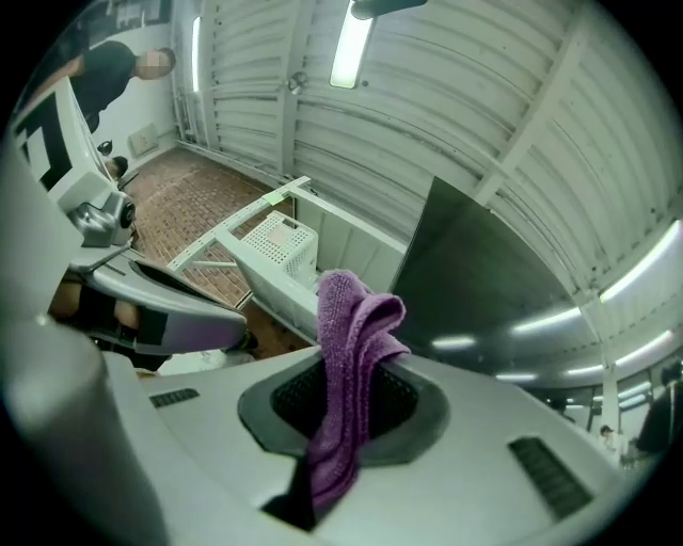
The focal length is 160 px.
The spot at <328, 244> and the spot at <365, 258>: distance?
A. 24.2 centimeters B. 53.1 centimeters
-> A. 24.2 centimeters
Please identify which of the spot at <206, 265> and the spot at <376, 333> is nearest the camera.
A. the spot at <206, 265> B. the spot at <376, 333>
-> B. the spot at <376, 333>
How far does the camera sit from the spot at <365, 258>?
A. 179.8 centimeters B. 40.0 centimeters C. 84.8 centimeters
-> C. 84.8 centimeters
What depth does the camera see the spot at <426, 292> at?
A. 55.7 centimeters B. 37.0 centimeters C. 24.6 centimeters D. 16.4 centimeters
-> D. 16.4 centimeters
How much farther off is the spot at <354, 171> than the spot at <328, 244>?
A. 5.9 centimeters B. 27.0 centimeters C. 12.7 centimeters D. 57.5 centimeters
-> D. 57.5 centimeters
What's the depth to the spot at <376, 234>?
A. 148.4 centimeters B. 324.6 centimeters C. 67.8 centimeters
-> C. 67.8 centimeters
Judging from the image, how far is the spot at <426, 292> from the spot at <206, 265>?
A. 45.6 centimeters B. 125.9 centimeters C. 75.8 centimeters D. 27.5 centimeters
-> C. 75.8 centimeters
